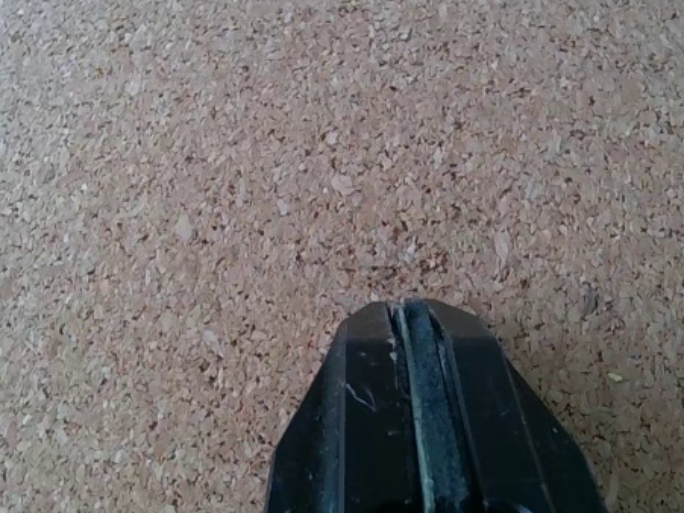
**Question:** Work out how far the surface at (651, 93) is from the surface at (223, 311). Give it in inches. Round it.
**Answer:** 4

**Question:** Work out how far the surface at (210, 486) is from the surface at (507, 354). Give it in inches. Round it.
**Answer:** 2

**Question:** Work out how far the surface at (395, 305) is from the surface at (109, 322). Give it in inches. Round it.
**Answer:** 2

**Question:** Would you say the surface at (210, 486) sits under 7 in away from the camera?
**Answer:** yes

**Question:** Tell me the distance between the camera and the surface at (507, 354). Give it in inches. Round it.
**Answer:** 4

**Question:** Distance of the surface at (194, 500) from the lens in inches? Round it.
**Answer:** 4

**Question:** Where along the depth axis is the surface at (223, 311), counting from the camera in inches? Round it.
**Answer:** 4

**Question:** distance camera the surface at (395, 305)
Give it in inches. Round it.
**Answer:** 4

